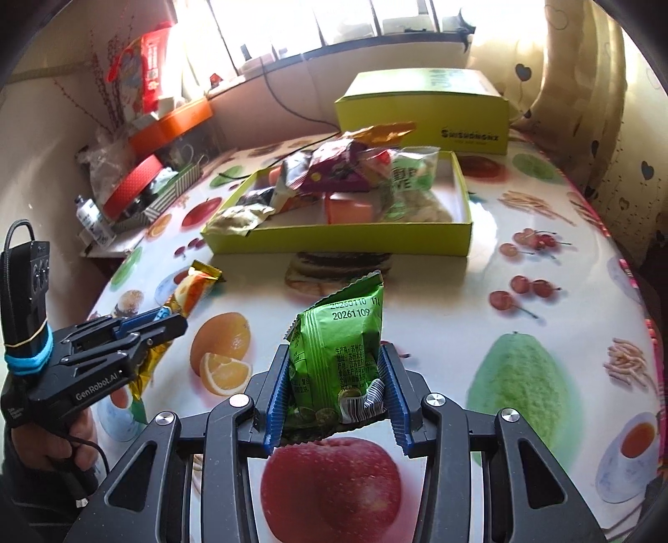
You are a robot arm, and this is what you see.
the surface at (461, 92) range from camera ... 0.256m.
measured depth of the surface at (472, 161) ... 0.301m.
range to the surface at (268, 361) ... 0.176m.
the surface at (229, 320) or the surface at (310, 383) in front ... The surface at (310, 383).
